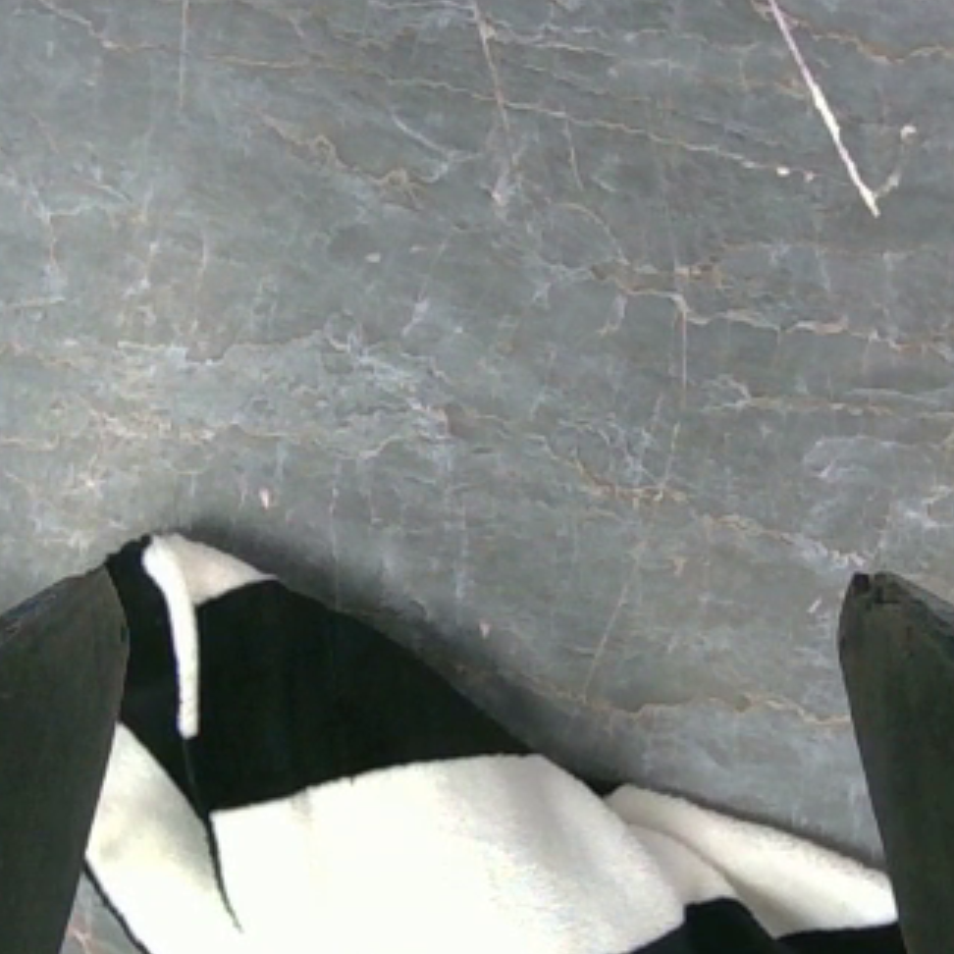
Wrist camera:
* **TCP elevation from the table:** 8.3 inches
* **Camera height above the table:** 14.1 inches
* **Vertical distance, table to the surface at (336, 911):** 1.7 inches
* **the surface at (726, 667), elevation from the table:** 0.0 inches
